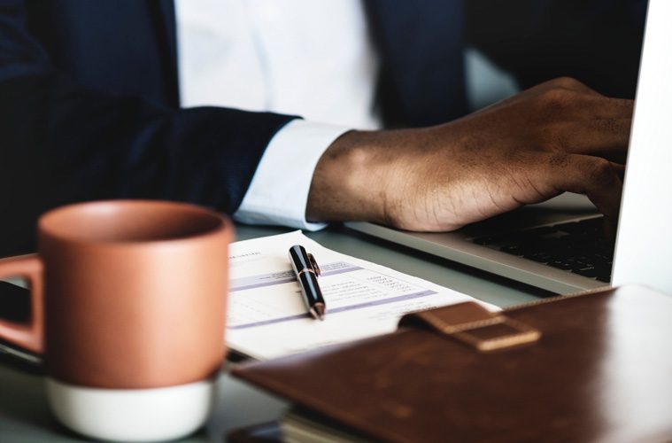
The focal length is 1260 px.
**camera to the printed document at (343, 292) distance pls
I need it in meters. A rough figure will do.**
1.02 m

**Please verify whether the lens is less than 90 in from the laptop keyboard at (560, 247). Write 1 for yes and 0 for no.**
1

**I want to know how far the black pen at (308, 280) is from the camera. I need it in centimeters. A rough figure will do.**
101 cm

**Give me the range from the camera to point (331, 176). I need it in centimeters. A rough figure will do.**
130 cm

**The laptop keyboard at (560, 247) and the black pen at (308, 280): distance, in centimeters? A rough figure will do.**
28 cm

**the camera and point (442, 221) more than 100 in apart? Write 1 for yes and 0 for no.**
0

